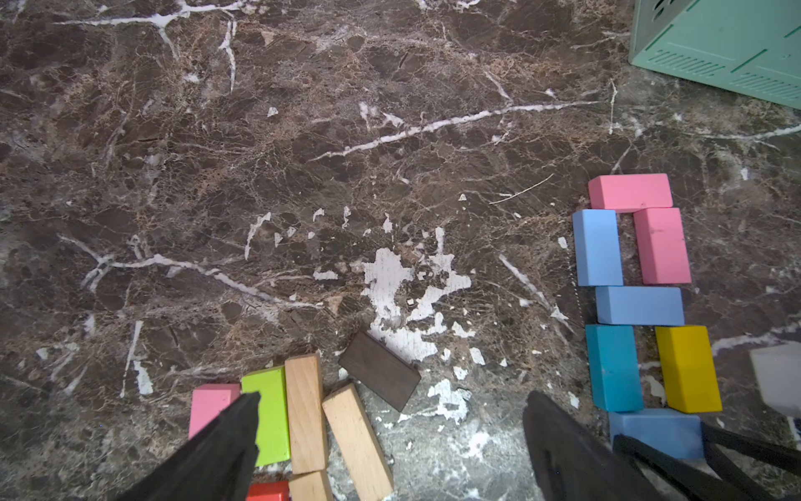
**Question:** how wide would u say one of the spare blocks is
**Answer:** 2.6 cm

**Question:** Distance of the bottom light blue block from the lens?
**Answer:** 21.4 cm

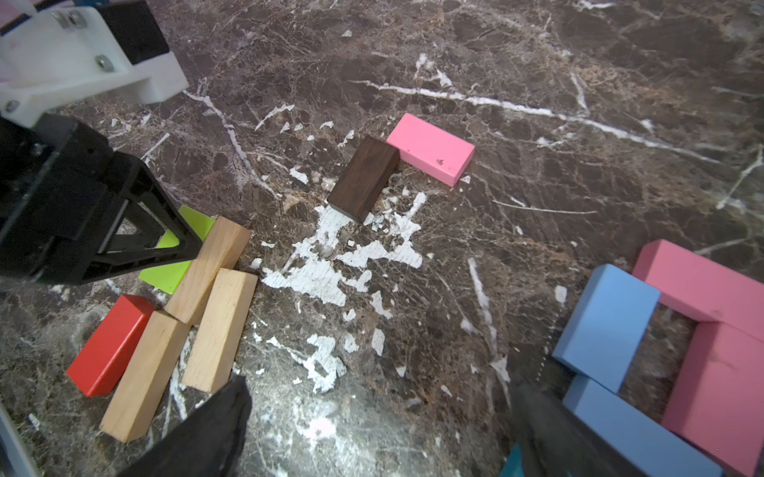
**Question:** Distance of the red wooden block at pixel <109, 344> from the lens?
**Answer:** 19.4 cm

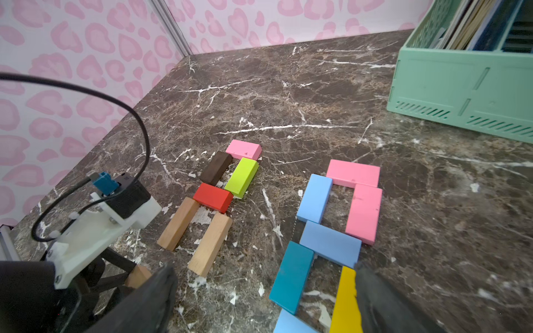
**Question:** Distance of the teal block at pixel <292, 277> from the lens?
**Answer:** 19.9 cm

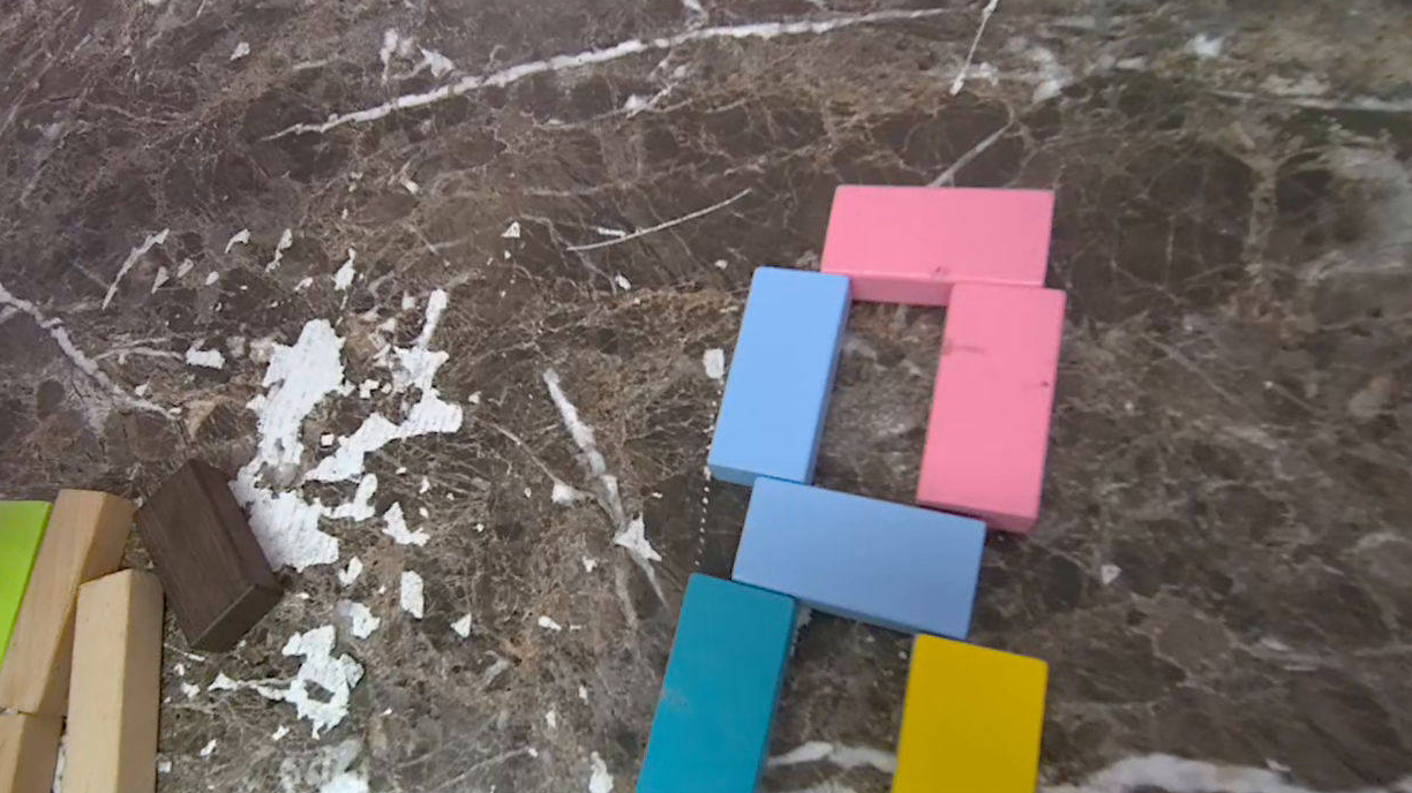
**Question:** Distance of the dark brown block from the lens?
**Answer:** 26.4 cm

